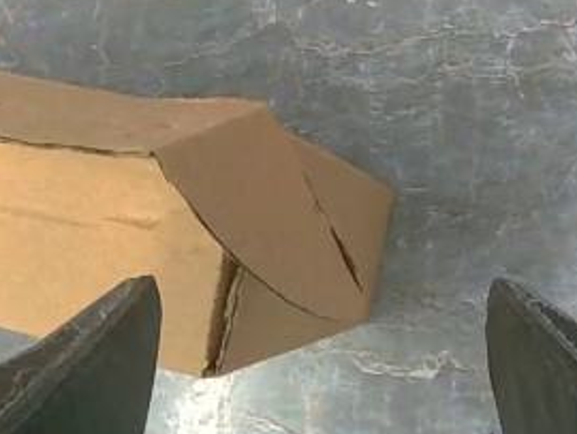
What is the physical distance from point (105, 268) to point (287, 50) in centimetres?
21.9

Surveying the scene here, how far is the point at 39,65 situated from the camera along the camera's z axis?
43.2 centimetres

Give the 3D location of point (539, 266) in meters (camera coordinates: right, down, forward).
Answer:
(0.108, 0.021, 0.354)

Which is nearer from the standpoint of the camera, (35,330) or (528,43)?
(35,330)

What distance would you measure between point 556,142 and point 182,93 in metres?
0.178

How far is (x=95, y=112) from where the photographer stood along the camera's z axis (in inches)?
7.26

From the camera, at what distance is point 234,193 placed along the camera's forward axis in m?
0.170

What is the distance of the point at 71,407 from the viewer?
0.336ft

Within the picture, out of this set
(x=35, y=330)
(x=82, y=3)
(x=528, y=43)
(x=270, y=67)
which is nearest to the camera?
(x=35, y=330)

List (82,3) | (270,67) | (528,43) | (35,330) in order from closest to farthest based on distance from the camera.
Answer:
(35,330), (528,43), (270,67), (82,3)

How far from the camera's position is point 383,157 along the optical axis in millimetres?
379

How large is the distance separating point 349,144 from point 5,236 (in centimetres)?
20.2

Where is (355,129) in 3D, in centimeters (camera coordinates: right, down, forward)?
(3.1, -4.1, 38.4)

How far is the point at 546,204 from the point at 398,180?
0.215 ft

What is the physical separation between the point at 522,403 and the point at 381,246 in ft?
0.806

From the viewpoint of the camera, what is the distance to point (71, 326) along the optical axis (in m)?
0.122

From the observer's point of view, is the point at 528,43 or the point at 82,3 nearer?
the point at 528,43

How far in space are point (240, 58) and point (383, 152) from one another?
0.085 m

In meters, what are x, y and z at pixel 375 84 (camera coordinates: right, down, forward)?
(0.041, -0.062, 0.385)

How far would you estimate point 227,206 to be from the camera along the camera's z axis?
0.550 ft

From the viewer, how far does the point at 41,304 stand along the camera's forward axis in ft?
0.685

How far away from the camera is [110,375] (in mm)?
120
